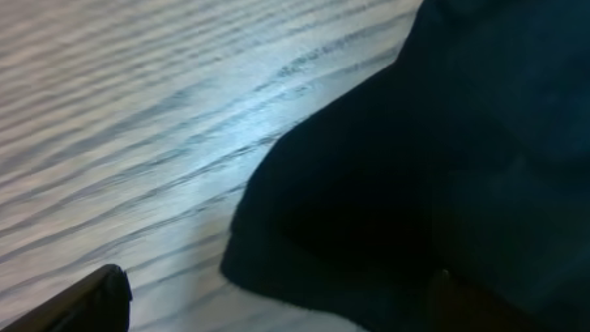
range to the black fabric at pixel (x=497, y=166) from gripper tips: 8.3 cm.
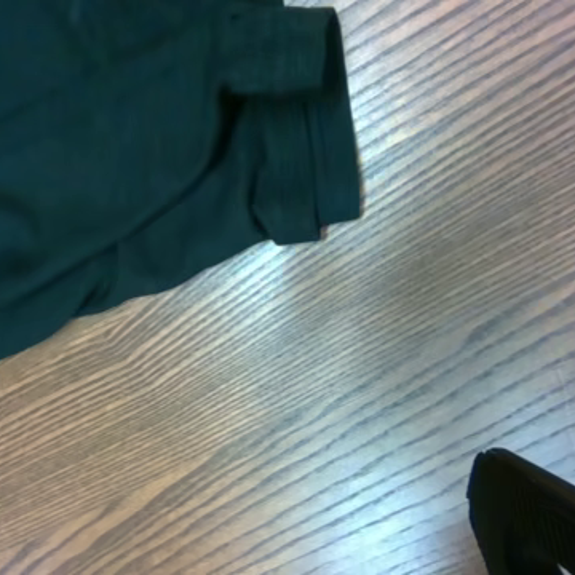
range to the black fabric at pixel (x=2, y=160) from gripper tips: 26.2 cm.
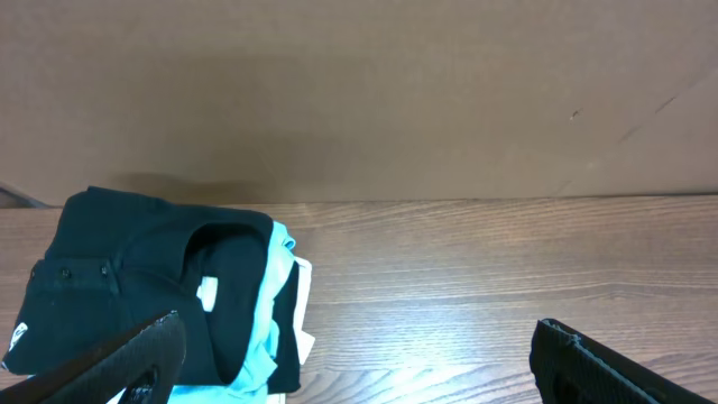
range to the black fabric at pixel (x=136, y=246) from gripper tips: 31.3 cm.
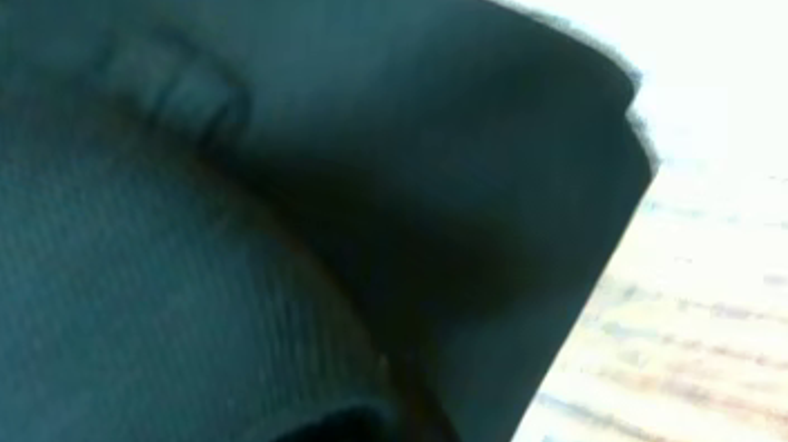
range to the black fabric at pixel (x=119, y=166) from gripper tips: 7.7 cm.
